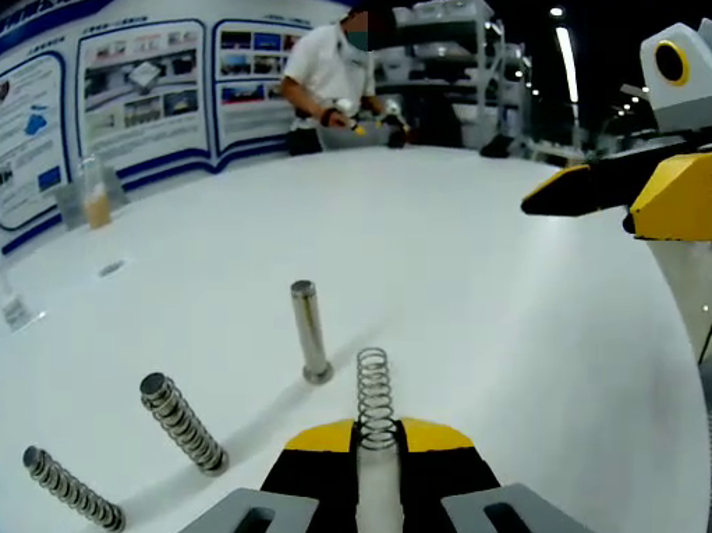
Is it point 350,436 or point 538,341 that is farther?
point 538,341

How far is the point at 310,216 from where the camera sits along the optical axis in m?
0.414

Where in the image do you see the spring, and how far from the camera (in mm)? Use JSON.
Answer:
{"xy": [372, 391], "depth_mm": 147}

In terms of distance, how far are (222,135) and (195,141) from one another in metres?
0.221

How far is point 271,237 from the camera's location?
0.348m

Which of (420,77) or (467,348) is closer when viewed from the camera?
(467,348)

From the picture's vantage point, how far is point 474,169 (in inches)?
32.51

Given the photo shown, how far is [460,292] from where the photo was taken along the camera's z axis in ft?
0.743

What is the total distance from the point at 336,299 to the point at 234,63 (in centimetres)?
236.8

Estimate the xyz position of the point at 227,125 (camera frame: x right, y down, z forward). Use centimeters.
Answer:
(-98.1, -107.8, 192.2)

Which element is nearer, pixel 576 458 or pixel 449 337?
pixel 576 458

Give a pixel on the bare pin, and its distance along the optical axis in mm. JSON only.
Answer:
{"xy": [310, 331], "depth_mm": 140}

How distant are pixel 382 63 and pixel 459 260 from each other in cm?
272.3

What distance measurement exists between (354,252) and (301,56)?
1.258m

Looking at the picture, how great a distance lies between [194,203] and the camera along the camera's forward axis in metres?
0.561

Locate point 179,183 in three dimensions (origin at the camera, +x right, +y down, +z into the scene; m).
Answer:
(-1.275, -0.613, 1.796)

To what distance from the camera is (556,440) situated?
10.2 cm

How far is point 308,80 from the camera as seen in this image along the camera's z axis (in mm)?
1169

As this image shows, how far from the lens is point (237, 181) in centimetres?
74.6
